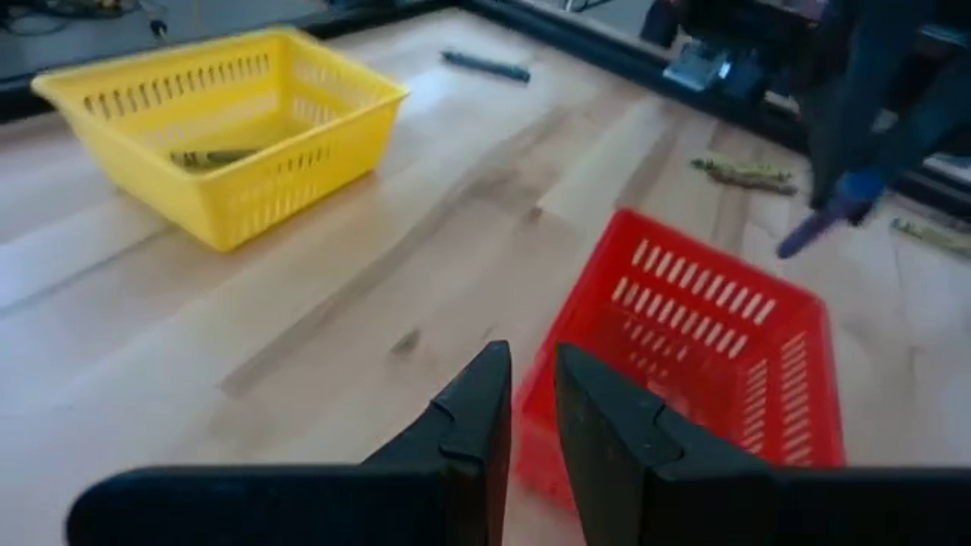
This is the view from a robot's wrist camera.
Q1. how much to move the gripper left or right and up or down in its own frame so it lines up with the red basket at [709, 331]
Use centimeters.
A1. Right: 10.9 cm; down: 6.3 cm.

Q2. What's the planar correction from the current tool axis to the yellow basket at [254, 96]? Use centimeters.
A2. Left: 16.9 cm; up: 5.8 cm.

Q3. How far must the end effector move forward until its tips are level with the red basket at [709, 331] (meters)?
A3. 0.145 m.

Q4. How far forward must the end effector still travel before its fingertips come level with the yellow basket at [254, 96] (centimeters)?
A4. 25.2 cm.

